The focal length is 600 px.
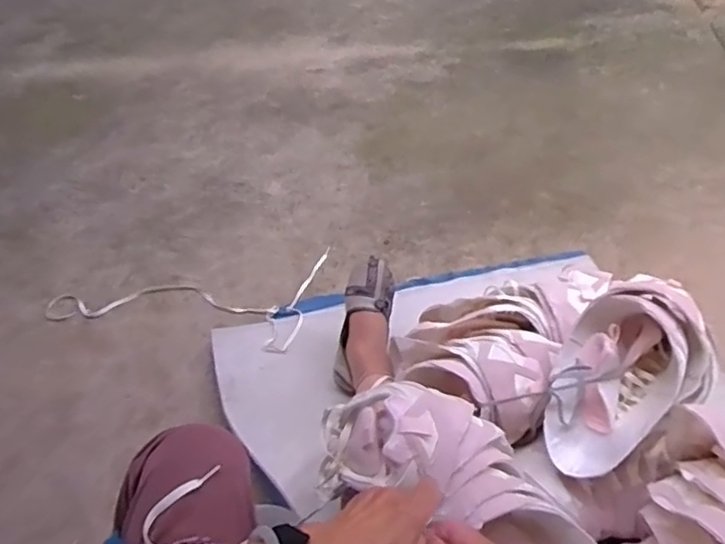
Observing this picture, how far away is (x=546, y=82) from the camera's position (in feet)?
5.198

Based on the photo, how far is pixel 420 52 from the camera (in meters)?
1.687

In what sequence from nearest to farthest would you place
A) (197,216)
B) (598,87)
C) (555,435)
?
(555,435), (197,216), (598,87)

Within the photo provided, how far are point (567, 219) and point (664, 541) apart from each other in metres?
0.757

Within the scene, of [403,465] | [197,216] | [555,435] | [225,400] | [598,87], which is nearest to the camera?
[403,465]

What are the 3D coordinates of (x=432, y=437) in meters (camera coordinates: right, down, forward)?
(0.070, 0.166, 0.605)

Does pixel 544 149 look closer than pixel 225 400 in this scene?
No

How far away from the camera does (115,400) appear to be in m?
1.122

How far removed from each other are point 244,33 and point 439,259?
1077 mm

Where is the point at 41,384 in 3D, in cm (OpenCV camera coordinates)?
(-62.7, 22.0, 117.6)

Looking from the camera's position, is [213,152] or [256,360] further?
[213,152]

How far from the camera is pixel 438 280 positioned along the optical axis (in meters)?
1.206

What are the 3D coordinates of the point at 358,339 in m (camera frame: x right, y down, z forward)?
(-0.006, 0.112, 1.000)

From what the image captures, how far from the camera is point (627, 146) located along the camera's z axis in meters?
1.423

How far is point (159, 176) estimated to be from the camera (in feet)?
4.948

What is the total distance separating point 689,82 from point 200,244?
128.3cm

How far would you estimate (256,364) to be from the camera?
1090 millimetres

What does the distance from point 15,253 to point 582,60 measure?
1560 millimetres

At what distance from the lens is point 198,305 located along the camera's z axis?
4.013 ft

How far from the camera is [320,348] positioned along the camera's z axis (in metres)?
1.130

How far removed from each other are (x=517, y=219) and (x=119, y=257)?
906 millimetres

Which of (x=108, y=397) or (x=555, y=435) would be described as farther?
(x=108, y=397)

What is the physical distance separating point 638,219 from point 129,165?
47.82 inches
